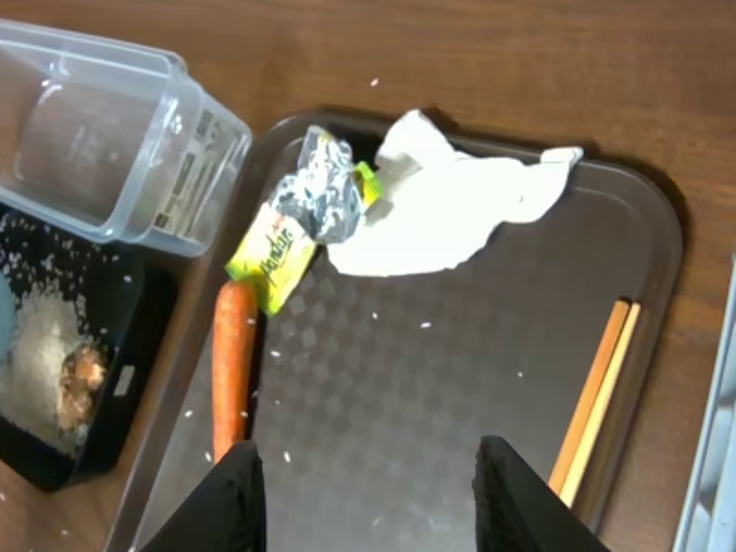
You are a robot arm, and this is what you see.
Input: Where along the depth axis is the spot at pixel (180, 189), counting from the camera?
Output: 16.2in
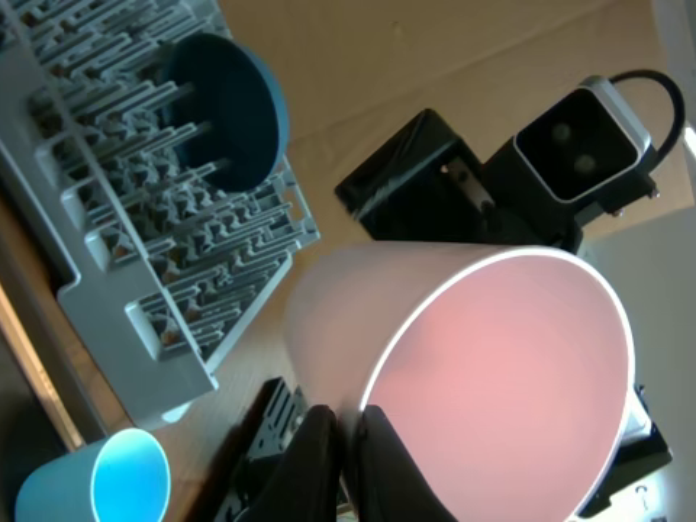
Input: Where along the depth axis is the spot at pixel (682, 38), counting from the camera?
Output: 134.1in
